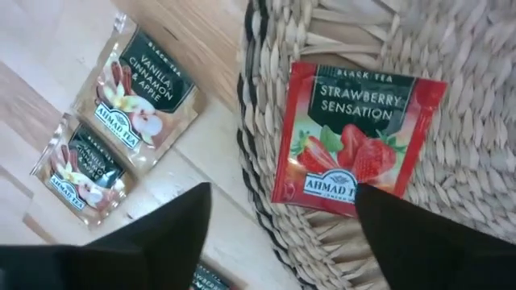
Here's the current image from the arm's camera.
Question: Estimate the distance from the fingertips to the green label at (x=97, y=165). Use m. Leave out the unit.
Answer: 0.144

